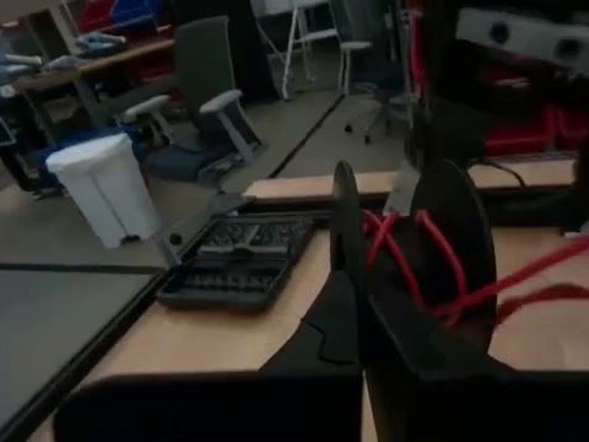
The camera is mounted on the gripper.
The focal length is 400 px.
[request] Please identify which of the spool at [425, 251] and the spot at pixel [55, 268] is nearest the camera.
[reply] The spool at [425, 251].
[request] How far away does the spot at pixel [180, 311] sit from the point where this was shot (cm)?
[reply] About 51.6 cm.
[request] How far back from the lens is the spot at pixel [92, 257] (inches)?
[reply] About 100.6 in.
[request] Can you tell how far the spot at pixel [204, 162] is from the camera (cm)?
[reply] About 199.1 cm.
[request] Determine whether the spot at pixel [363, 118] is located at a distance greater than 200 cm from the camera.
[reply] Yes.
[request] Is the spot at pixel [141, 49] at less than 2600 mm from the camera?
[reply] No.
